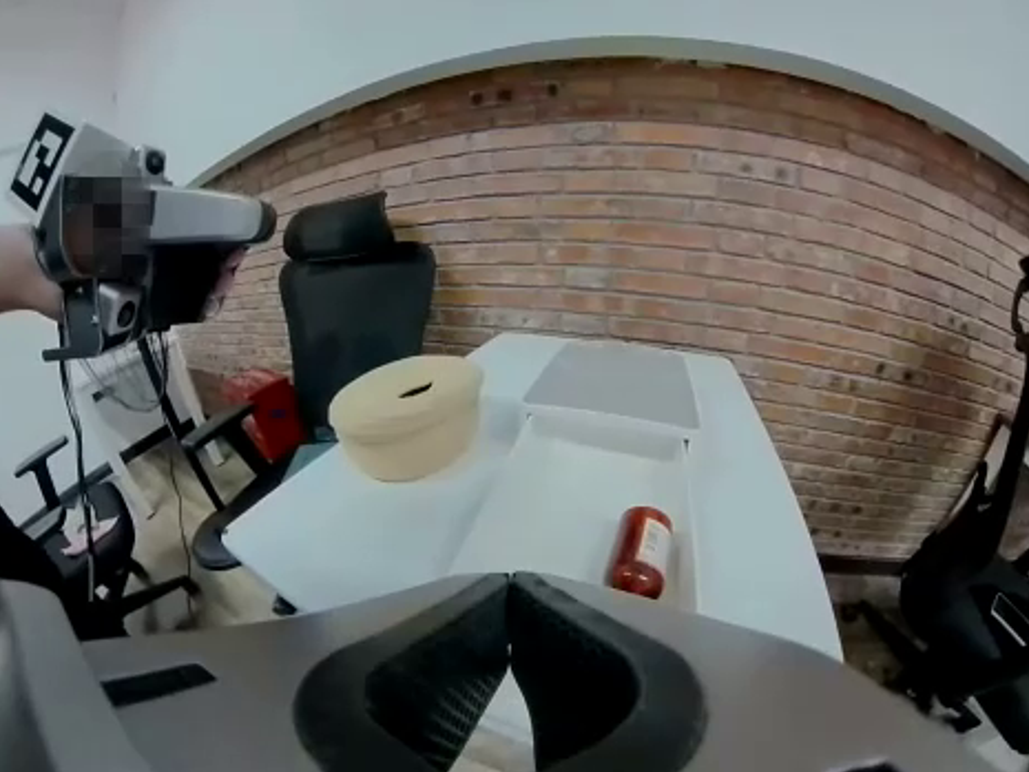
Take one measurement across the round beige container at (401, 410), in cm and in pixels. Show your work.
Physical span: about 18.4 cm
Edge pixels: (344, 450), (480, 386)
Span in pixels = sqrt((480 - 344)^2 + (450 - 386)^2) = 150 px
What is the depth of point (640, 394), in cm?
39.5
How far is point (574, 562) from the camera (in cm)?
27.6
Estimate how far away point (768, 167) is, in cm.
53.5
